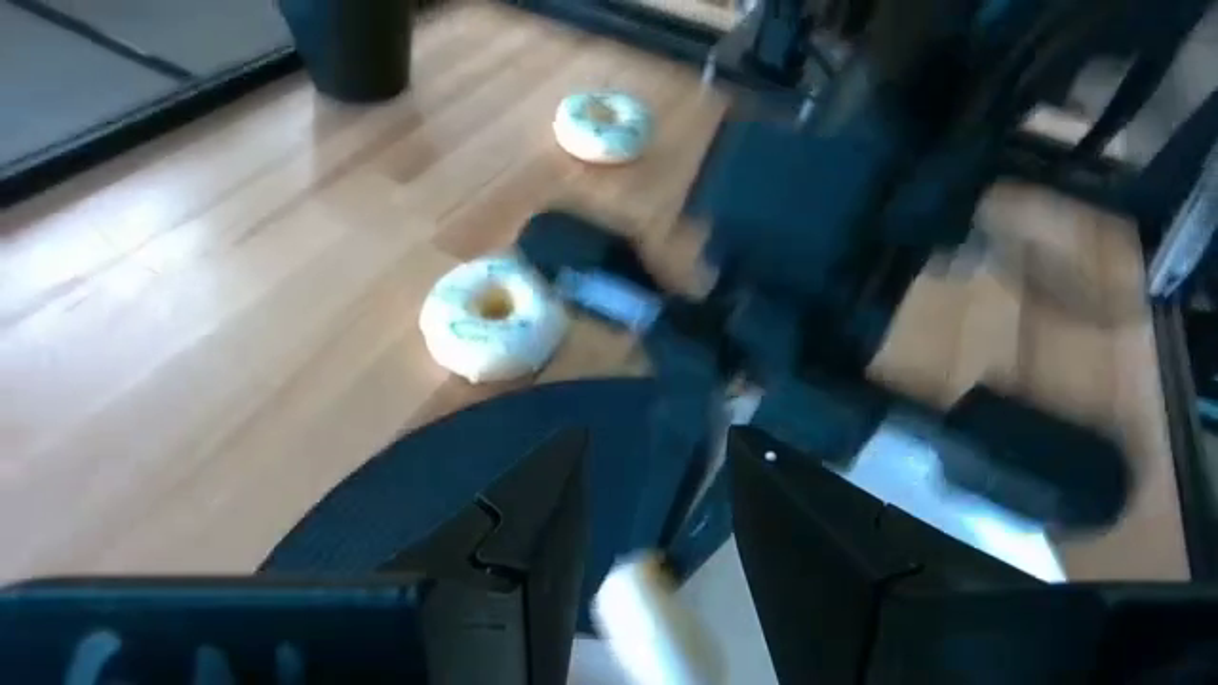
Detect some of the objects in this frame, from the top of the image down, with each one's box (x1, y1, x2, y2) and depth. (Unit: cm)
dark gray cup: [280, 0, 413, 103], 49.6 cm
white frosted donut: [554, 91, 653, 164], 50.0 cm
dark blue round placemat: [261, 379, 689, 632], 31.5 cm

